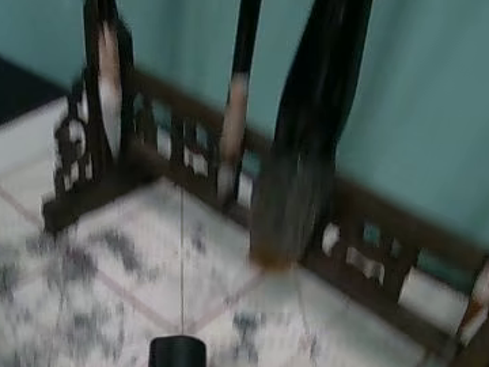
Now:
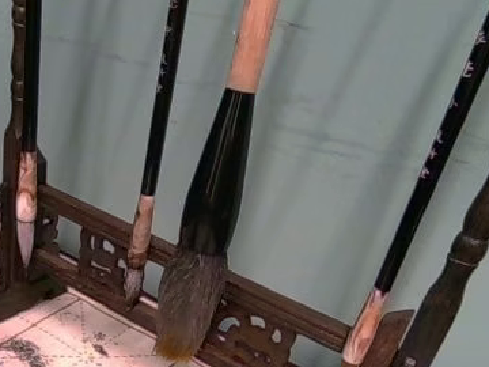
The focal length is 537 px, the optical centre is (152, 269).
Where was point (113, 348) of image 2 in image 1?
[211, 244]
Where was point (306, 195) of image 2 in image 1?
[459, 60]
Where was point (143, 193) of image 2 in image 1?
[236, 75]
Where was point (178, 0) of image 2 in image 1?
out of view
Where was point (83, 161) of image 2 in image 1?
[184, 25]
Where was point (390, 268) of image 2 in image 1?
out of view
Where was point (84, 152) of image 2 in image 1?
[185, 14]
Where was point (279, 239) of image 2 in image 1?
[417, 118]
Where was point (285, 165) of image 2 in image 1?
[435, 19]
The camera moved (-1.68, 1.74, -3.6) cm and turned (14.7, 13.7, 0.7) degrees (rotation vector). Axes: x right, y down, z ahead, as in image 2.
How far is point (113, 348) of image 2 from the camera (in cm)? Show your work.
Same point in image 1: (211, 244)
Lens distortion: small
Corrected for the turn = (211, 244) rotated by (-14.7, -13.7, -0.7) degrees = (82, 384)
Parallax in y = 384 - 348 = 36 px
Pixels from centre = 384 - 269 = 115 px
Depth = (focal length · move down - pixels from centre · move ahead) / parallax = (537 · 1.74 - 115 · (-3.6)) / 36 = (934.38 - (-414)) / 36 = 1348.38 / 36 = 37.5 cm
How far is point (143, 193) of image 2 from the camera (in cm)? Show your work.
Same point in image 1: (236, 75)
Lens distortion: small
Corrected for the turn = (236, 75) rotated by (-14.7, -13.7, -0.7) degrees = (104, 222)
Parallax in x = 104 - 143 = -39 px
Pixels from centre = 104 - 152 = -48 px
Depth = (focal length · move right - pixels from centre · move ahead) / parallax = (537 · (-1.68) - (-48) · (-3.6)) / (-39) = (-902.16 - 172.8) / (-39) = -1074.96 / (-39) = 27.6 cm
